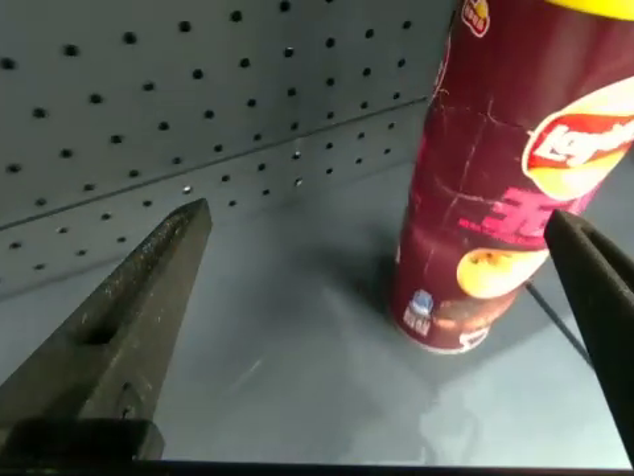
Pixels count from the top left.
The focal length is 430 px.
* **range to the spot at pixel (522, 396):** 22.4 centimetres
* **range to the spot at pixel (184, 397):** 22.5 centimetres
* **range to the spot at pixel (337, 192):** 30.3 centimetres
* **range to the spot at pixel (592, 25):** 9.8 centimetres
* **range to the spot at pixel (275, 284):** 26.0 centimetres
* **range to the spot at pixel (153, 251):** 10.2 centimetres
